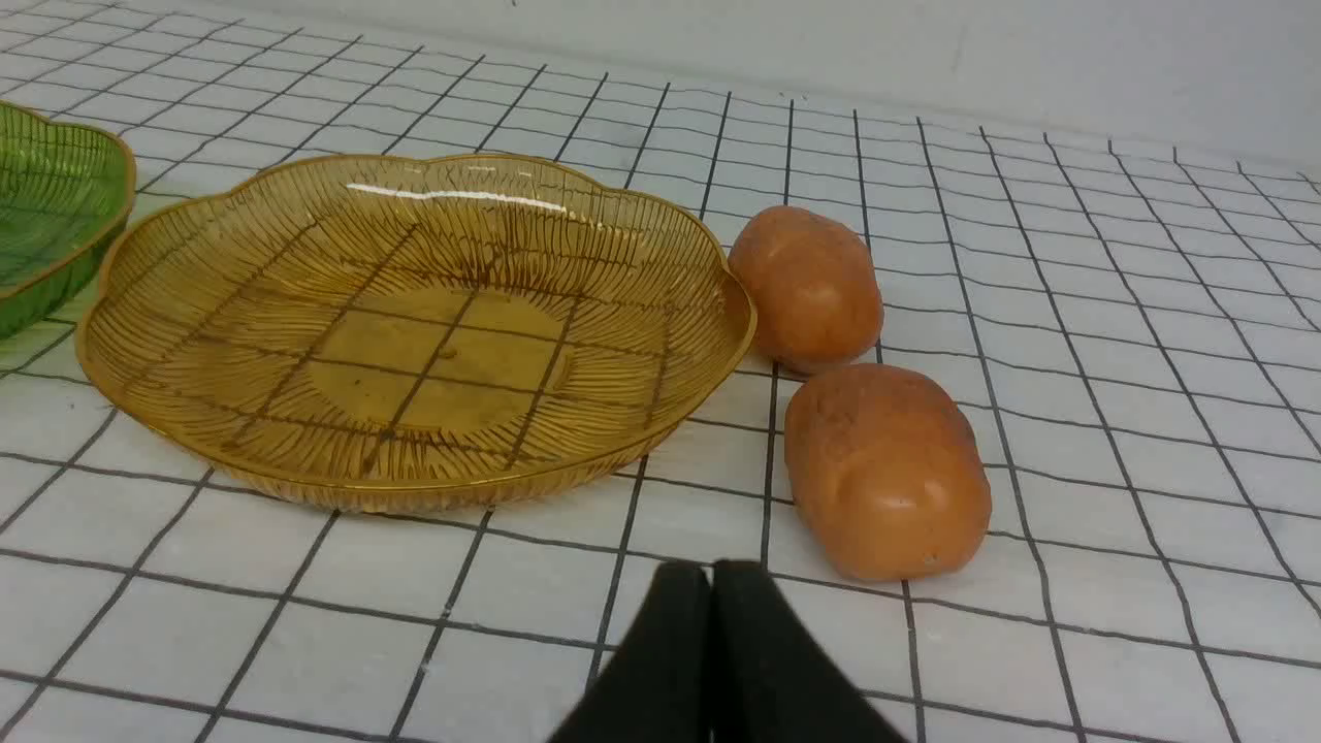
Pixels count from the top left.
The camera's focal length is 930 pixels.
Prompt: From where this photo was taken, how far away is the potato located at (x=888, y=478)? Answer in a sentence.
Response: Measured from the camera, the potato located at (x=888, y=478) is 295mm away.

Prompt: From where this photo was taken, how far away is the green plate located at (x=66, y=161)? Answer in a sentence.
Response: Measured from the camera, the green plate located at (x=66, y=161) is 461mm away.

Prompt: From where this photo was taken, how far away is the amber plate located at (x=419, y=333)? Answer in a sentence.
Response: Measured from the camera, the amber plate located at (x=419, y=333) is 414mm away.

